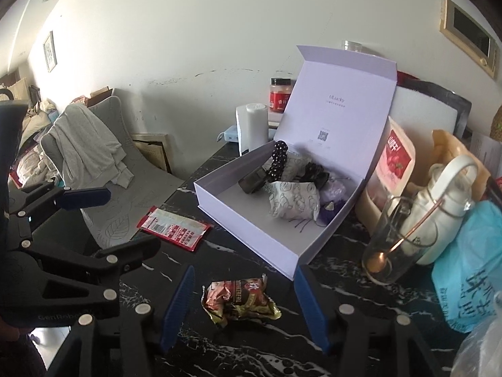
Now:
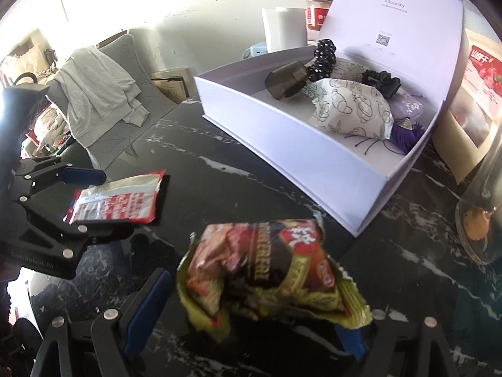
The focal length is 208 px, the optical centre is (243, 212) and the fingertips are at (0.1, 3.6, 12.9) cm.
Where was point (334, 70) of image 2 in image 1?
[285, 168]
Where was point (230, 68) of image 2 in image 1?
[215, 173]
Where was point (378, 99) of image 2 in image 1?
[311, 193]
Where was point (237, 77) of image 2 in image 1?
[219, 178]
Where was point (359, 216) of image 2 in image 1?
[291, 271]
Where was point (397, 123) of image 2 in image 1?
[324, 207]
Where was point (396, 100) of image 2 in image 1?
[325, 189]
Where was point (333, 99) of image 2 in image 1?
[281, 201]
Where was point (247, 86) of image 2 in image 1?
[226, 183]
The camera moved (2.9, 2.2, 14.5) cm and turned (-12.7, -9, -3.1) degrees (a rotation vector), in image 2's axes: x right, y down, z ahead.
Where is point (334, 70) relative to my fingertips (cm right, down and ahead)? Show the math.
Match in image 1: (285, 168)
Lens distortion: too large to triangulate
Estimated depth ≈ 20.6 cm
Right of the camera ≈ 11.8 cm
Down from the camera ≈ -18.6 cm
From the fingertips = (right, down, depth) − fingertips = (11.8, -18.6, 20.6) − (0.1, 3.6, 12.9) = (11.7, -22.2, 7.7) cm
Would the fingertips close on that exact spot? no
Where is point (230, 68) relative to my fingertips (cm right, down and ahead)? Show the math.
Match in image 1: (215, 173)
Lens distortion: too large to triangulate
Estimated depth ≈ 21.4 cm
Right of the camera ≈ -1.7 cm
Down from the camera ≈ -17.9 cm
From the fingertips = (right, down, depth) − fingertips = (-1.7, -17.9, 21.4) − (0.1, 3.6, 12.9) = (-1.8, -21.5, 8.5) cm
Would the fingertips close on that exact spot? no
